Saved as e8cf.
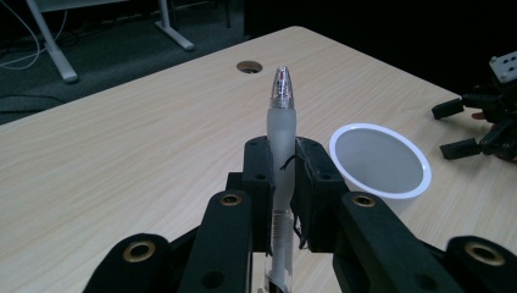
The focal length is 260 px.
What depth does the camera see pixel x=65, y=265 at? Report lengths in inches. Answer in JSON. {"answer_in": 9.2}
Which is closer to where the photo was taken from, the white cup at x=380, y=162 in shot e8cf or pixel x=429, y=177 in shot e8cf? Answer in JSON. {"answer": "pixel x=429, y=177 in shot e8cf"}
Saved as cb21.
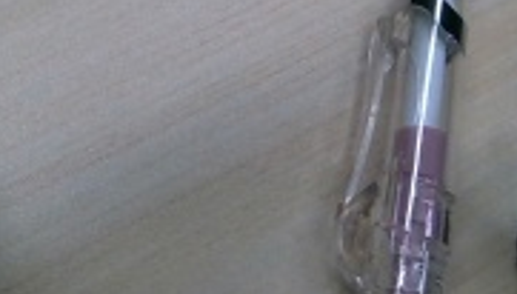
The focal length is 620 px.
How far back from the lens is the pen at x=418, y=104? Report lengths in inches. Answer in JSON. {"answer_in": 4.3}
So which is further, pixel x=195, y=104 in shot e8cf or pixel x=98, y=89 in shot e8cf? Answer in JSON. {"answer": "pixel x=98, y=89 in shot e8cf"}
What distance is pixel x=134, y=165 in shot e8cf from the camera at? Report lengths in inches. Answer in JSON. {"answer_in": 12.5}
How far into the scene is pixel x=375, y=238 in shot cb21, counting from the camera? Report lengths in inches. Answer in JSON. {"answer_in": 4.1}
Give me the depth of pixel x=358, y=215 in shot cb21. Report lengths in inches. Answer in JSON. {"answer_in": 4.2}
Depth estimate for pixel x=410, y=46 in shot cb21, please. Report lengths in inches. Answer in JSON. {"answer_in": 4.5}
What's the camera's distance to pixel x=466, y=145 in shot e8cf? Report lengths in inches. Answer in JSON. {"answer_in": 13.5}
